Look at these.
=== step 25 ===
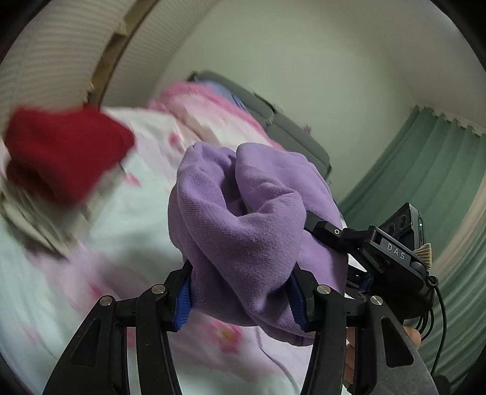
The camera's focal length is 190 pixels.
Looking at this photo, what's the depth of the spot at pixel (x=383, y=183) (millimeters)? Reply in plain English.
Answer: About 1841 mm.
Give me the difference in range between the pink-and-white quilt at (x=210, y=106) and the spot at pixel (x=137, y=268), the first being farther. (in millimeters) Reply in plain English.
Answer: The pink-and-white quilt at (x=210, y=106) is 480 mm farther back.
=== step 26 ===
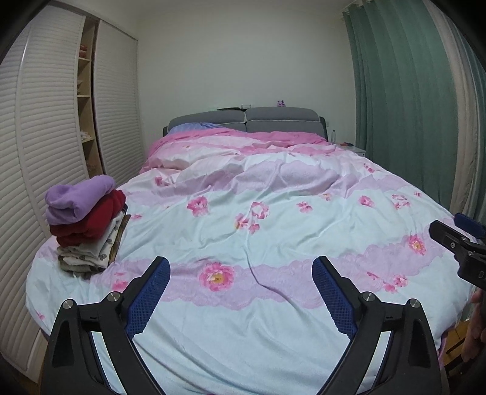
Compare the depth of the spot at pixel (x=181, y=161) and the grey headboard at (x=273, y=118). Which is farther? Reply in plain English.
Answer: The grey headboard at (x=273, y=118), I'd say.
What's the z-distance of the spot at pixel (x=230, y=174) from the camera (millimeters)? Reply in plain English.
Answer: It's 639 mm away.
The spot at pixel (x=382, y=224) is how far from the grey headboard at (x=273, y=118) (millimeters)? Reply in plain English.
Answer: roughly 1804 mm
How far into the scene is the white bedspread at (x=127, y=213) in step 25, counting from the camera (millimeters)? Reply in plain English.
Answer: About 313 mm.
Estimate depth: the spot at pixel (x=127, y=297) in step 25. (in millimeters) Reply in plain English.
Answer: 219 mm.
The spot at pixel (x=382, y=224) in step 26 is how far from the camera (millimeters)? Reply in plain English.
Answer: Looks like 445 mm.
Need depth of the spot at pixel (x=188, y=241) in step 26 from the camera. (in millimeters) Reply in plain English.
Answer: The spot at pixel (x=188, y=241) in step 26 sits about 461 mm away.
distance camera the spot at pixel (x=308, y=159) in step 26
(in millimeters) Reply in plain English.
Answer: 653 mm from the camera.
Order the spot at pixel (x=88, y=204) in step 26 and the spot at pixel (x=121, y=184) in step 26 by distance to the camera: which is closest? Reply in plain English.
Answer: I'd say the spot at pixel (x=88, y=204) in step 26.
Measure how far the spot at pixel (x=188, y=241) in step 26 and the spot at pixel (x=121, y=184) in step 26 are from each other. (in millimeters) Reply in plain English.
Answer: I get 1759 mm.
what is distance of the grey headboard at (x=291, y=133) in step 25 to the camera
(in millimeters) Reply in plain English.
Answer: I'd say 1880 mm.
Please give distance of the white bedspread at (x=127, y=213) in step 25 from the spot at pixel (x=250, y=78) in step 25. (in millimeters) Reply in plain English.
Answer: Around 2115 mm.
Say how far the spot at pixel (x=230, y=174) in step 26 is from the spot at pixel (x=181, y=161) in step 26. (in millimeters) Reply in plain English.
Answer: Just about 311 mm.
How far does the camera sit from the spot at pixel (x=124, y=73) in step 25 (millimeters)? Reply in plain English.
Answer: Looks like 1042 mm.
